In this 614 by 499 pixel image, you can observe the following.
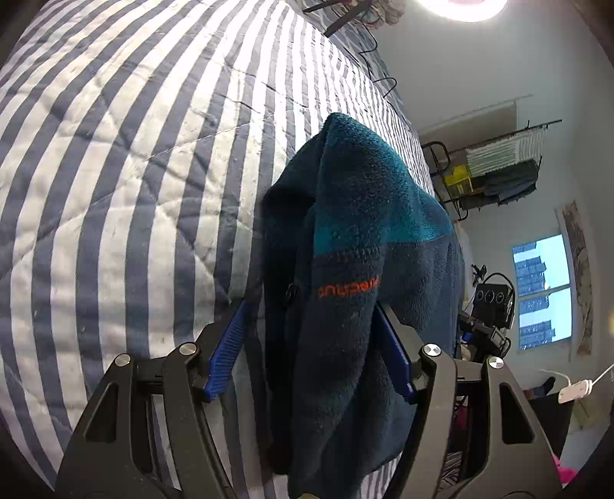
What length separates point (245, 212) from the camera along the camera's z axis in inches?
4.64

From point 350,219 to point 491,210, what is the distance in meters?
3.865

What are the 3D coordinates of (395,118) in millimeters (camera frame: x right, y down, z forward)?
(226, -316, 502)

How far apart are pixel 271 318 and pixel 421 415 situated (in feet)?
0.293

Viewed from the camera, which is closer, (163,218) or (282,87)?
(163,218)

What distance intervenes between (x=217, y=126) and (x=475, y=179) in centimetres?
308.7

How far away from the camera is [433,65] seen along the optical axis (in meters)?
1.268

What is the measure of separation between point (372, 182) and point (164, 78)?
0.124m

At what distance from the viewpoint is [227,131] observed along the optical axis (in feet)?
0.387

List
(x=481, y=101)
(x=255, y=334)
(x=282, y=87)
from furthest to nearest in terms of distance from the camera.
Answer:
(x=481, y=101) → (x=282, y=87) → (x=255, y=334)

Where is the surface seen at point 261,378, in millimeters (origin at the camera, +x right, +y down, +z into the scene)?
(-23, 71, 107)

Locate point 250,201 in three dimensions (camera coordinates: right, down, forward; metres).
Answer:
(-0.030, -0.023, 0.122)

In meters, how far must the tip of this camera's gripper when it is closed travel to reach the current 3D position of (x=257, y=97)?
0.145

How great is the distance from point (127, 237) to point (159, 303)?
2.9 centimetres

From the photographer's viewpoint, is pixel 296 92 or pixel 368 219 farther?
pixel 296 92

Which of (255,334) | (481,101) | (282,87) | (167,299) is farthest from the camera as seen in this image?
(481,101)

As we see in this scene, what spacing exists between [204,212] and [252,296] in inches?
1.86

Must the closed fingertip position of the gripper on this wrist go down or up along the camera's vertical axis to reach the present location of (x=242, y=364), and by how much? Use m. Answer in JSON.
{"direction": "down", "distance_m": 0.024}

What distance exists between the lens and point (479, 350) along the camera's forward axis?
250 mm

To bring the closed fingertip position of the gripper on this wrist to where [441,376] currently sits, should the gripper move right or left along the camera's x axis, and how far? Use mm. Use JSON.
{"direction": "right", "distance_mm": 42}

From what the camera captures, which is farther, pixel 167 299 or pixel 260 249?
pixel 260 249

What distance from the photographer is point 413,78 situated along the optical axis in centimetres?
146.4

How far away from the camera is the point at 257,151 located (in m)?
0.133

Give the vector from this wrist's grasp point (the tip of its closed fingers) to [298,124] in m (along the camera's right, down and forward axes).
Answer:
(-0.006, -0.132, 0.043)

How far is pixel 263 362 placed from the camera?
0.359 ft

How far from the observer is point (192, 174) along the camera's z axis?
98 millimetres

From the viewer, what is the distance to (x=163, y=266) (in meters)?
0.081
